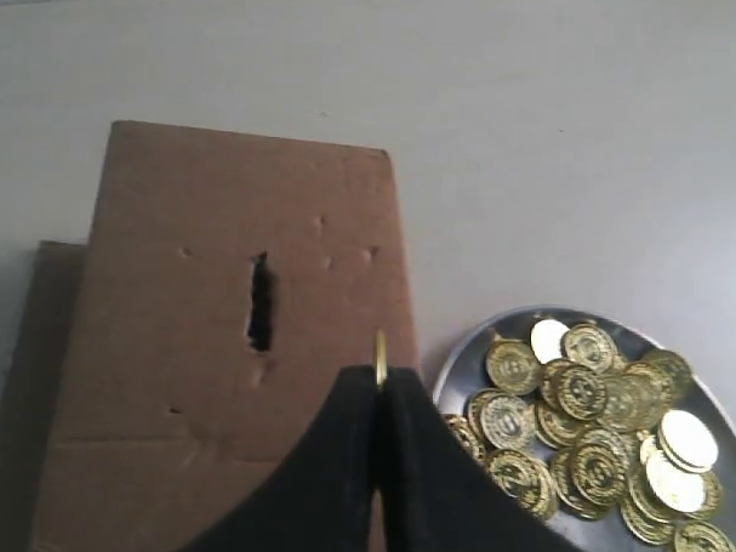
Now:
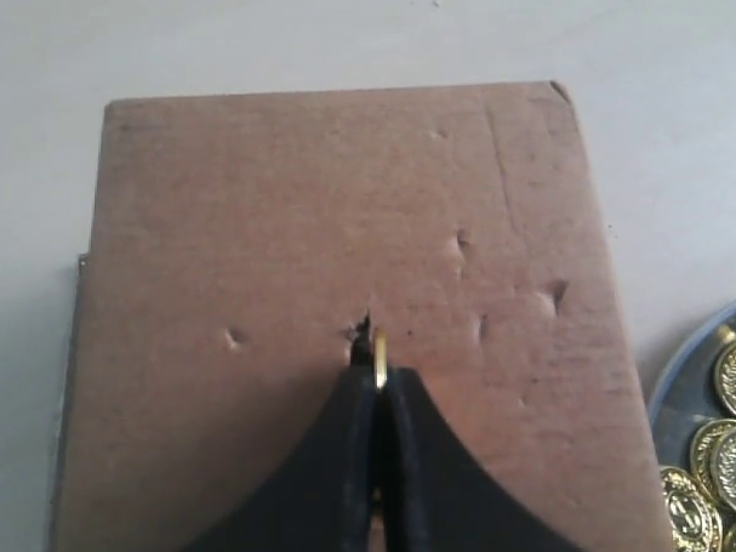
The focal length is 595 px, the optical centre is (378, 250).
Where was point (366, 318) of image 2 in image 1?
[265, 252]
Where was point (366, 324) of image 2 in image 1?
[265, 255]
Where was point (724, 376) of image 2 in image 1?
[491, 362]
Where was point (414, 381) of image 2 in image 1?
on the gripper
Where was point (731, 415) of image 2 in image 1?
[495, 386]
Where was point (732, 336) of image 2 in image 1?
[498, 338]
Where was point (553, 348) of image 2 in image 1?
[368, 276]
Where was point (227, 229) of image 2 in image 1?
[184, 197]
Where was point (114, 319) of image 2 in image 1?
[110, 236]
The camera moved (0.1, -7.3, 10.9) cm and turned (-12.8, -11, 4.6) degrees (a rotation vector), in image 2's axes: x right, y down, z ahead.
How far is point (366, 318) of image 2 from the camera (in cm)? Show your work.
Match in image 1: (265, 252)
Lens distortion: small
Without the rotation = (265, 252) rotated by (12.8, 11, -4.6) degrees = (375, 122)
Shift in y = 122 - 318 = -196 px
Pixels from centre = 122 - 250 = -128 px
Depth = (focal length × move down - pixels from centre × move ahead) / shift = (595 × (-7.3) - (-128) × 10.9) / (-196) = (-4343.5 - (-1395.2)) / (-196) = -2948.3 / (-196) = 15.0 cm
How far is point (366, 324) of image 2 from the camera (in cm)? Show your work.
Match in image 1: (265, 255)
Lens distortion: small
Without the rotation = (265, 255) rotated by (12.8, 11, -4.6) degrees = (375, 126)
Shift in y = 126 - 324 = -198 px
Pixels from centre = 126 - 250 = -124 px
Depth = (focal length × move down - pixels from centre × move ahead) / shift = (595 × (-7.3) - (-124) × 10.9) / (-198) = (-4343.5 - (-1351.6)) / (-198) = -2991.9 / (-198) = 15.1 cm
